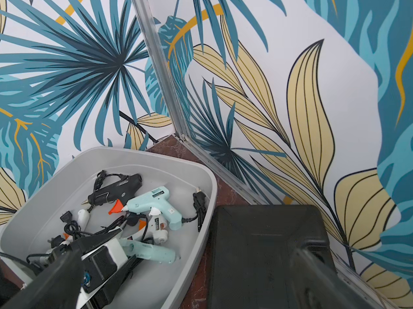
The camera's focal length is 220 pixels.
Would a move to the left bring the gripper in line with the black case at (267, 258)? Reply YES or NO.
NO
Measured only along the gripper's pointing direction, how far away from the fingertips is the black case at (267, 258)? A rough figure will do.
approx. 17 cm
